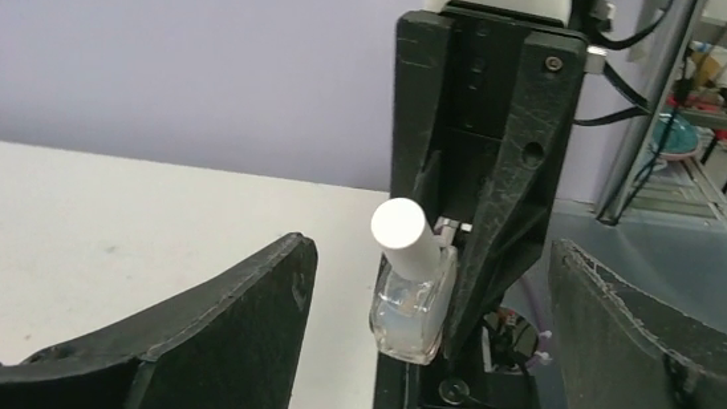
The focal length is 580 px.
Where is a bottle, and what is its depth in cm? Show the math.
Position in the image: (414, 288)
Edge pixels: (377, 281), (454, 281)
Apparent size = 454 - 377 = 77 px
Physical size ~ 2.6 cm
Depth = focal length * physical size / apparent size = 580 * 2.6 / 77 = 19.6 cm
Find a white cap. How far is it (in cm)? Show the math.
Position in the image: (402, 230)
Edge pixels: (384, 251), (431, 230)
Apparent size = sqrt((431 - 384)**2 + (251 - 230)**2) = 51 px
Physical size ~ 1.5 cm
Depth = focal length * physical size / apparent size = 580 * 1.5 / 51 = 17.1 cm
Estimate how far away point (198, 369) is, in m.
0.083
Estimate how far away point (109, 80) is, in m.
0.787
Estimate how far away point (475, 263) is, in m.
0.210
